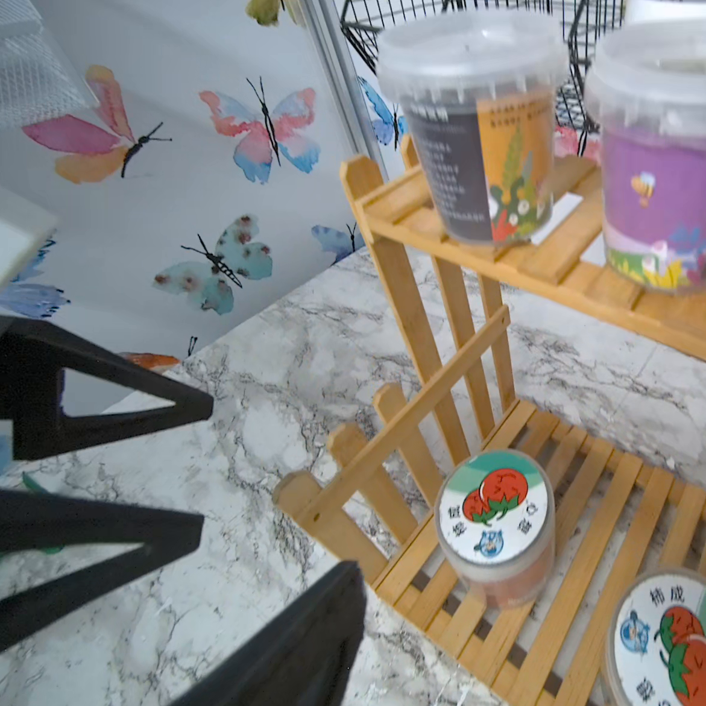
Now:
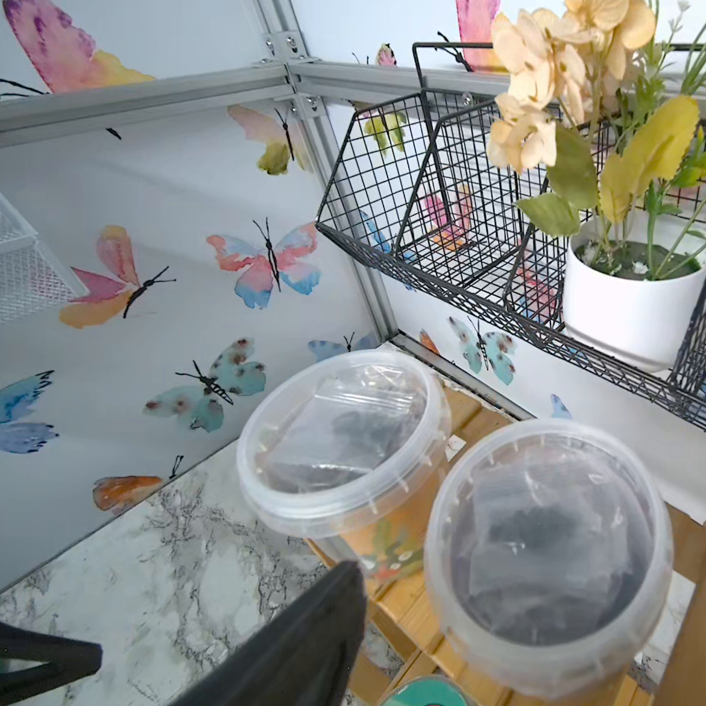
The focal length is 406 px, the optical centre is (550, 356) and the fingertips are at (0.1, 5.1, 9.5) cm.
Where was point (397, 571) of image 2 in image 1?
[513, 230]
